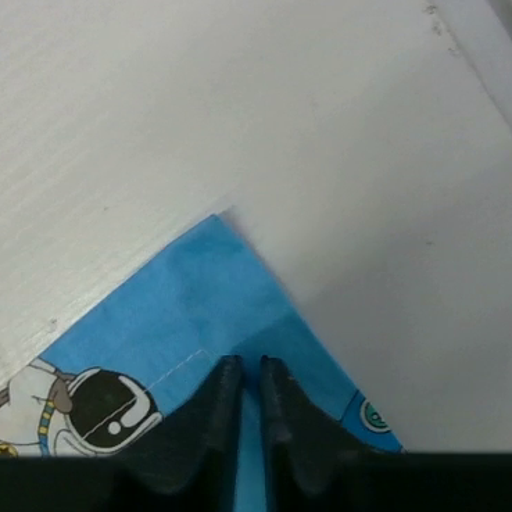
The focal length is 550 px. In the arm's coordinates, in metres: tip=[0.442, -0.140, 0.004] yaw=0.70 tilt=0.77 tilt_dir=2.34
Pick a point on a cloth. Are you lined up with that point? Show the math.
Cloth: at (203, 301)
Spot straight below the gripper: (249, 368)
Gap right in the picture ≈ -0.012 m
Gap up in the picture ≈ 0.018 m
Picture right, in the arm's axes = (cos(yaw), sin(yaw)) = (cos(0.70), sin(0.70)) = (0.765, 0.644)
Picture up, in the arm's axes = (-sin(yaw), cos(yaw)) = (-0.644, 0.765)
Move = gap right × picture right + gap up × picture up = -0.012 × (0.765, 0.644) + 0.018 × (-0.644, 0.765) = (-0.021, 0.006) m
New position = tip + move = (0.442, -0.140) + (-0.021, 0.006) = (0.421, -0.134) m
Length of the move = √((-0.021)² + 0.006²) = 0.022 m
Lined up (within 0.02 m)? 0.022 ≥ 0.02, so no
